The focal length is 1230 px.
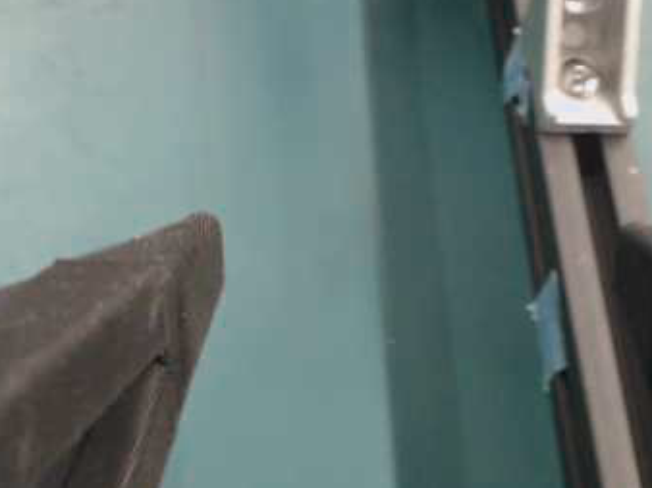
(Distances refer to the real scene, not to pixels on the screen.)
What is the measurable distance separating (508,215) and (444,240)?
0.02 metres

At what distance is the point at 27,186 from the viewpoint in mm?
265

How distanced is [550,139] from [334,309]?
0.06 m

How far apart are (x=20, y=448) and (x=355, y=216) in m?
0.16

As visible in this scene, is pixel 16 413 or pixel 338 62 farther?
pixel 338 62

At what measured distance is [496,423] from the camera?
244 millimetres

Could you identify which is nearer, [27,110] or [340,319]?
[340,319]

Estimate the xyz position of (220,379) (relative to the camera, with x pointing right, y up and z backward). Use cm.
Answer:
(-2.1, -2.7, -24.4)

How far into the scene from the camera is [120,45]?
0.950ft

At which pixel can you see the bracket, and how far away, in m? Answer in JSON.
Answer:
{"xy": [589, 37], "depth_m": 0.248}

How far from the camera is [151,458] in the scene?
14.8 centimetres

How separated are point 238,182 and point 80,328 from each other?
5.78 inches

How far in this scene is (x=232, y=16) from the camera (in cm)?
29.9

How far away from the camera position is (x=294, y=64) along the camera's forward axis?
0.958 ft

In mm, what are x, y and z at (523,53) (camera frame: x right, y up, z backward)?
(41, 40, -251)

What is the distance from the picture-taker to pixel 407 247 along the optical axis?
0.872ft

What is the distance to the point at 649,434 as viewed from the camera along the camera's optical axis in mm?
209

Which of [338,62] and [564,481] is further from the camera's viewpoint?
[338,62]
